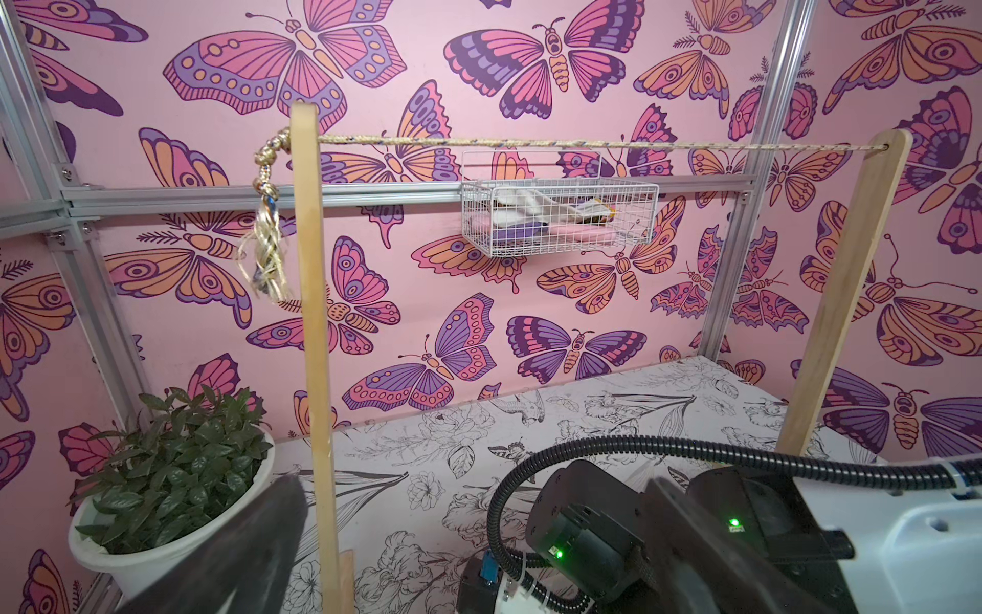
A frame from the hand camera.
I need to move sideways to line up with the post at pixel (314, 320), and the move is 91mm left.
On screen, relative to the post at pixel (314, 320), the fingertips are lower.
